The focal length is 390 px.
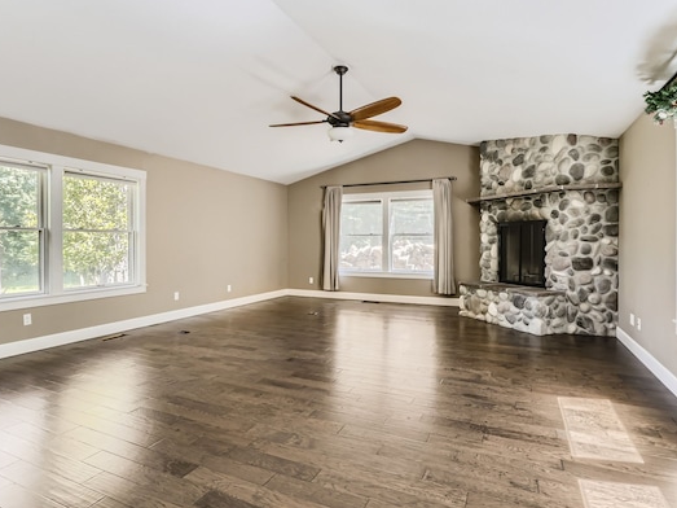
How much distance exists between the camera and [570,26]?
2.78 metres

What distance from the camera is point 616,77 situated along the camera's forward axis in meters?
3.44

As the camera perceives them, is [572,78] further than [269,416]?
Yes

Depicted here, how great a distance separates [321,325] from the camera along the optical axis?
19.1ft

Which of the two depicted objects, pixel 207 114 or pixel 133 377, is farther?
pixel 207 114

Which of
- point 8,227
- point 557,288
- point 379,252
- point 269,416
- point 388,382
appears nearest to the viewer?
point 269,416

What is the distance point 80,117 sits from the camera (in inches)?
171

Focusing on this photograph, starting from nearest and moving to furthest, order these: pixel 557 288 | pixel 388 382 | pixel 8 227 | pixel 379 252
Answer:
pixel 388 382 < pixel 8 227 < pixel 557 288 < pixel 379 252

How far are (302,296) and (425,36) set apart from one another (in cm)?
634

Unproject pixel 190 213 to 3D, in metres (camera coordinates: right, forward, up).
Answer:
(-2.43, 6.43, 0.67)

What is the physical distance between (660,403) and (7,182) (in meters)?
6.42

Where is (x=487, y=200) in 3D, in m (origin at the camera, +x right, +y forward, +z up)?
(2.47, 6.57, 0.89)

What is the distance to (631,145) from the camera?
4.67m

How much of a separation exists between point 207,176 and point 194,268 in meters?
1.59

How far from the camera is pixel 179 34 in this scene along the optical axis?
3.35 metres

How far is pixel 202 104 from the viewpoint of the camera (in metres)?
4.65

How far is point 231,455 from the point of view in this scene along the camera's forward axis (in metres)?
2.25

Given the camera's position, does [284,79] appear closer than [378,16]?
No

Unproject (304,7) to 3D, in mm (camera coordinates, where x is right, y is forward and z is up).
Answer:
(-274, 3156, 1990)

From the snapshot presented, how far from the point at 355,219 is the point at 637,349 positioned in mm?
5375

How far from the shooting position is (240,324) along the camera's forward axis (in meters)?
5.85

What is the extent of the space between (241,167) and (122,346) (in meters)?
3.78

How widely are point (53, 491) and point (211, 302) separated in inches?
199
